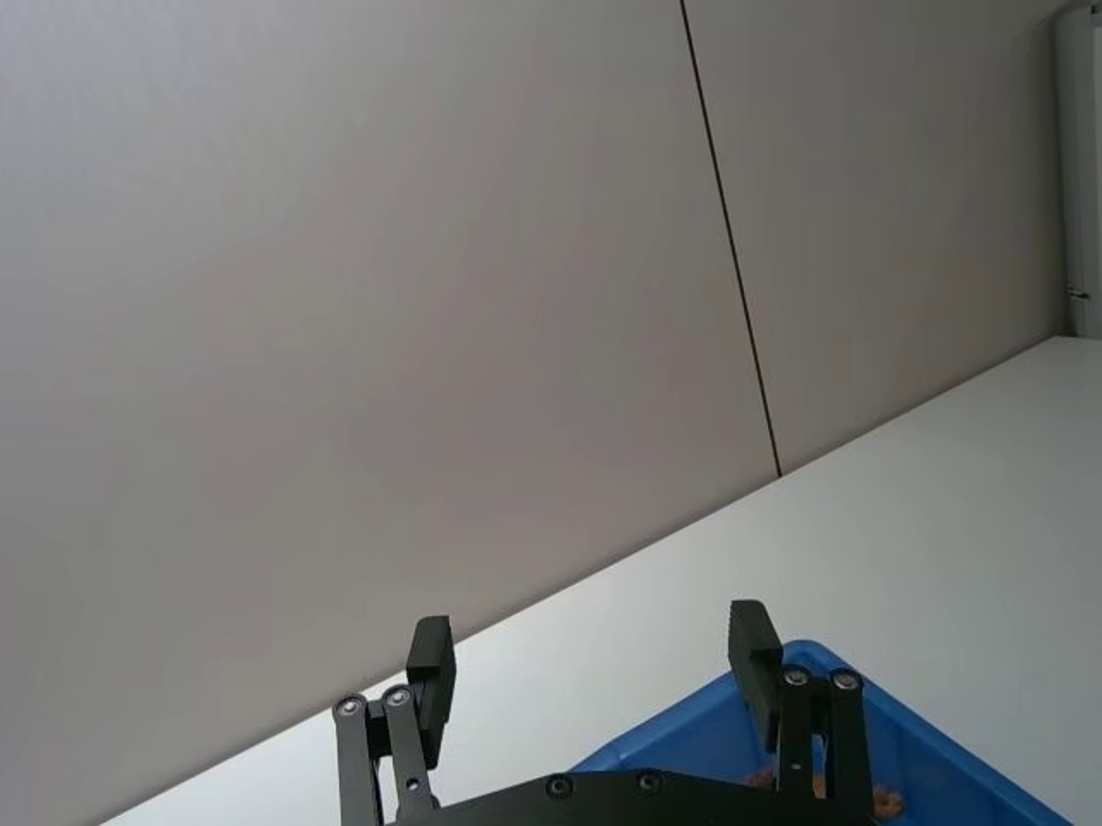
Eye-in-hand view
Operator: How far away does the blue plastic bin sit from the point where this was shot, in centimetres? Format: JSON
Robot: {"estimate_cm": 34.7}
